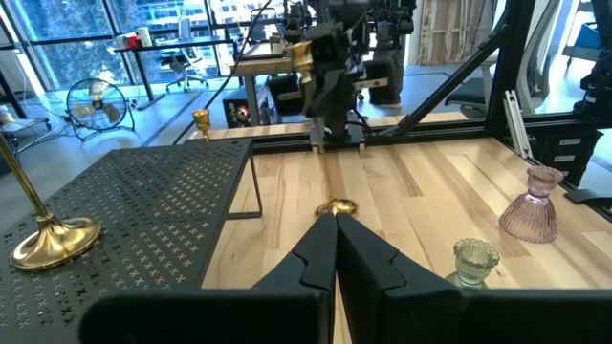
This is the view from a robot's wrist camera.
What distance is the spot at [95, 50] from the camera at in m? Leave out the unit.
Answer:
4.38
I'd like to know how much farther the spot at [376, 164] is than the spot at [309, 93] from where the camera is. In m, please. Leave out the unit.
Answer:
0.22
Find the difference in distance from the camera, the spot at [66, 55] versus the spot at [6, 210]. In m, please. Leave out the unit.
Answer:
2.19
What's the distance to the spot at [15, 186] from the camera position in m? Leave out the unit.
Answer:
2.53
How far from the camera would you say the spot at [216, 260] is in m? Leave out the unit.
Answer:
0.46
